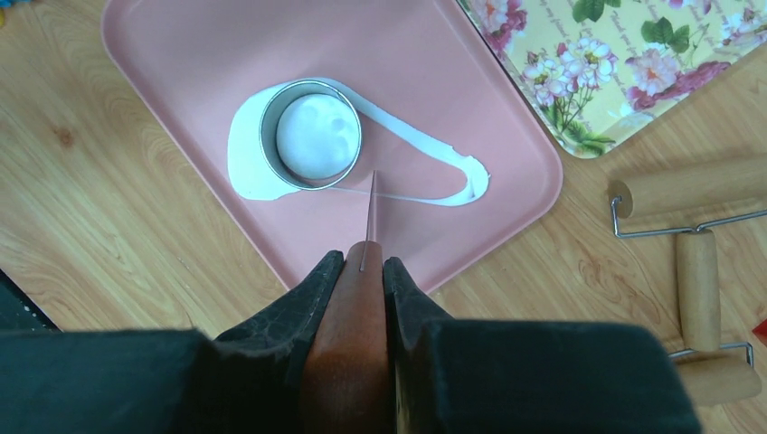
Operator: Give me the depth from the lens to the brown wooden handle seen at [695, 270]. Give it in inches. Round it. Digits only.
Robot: 11
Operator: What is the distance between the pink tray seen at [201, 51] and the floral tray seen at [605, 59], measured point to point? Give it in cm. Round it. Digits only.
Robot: 30
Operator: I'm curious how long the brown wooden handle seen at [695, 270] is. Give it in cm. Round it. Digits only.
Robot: 9
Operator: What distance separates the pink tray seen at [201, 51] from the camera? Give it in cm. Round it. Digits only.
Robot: 28
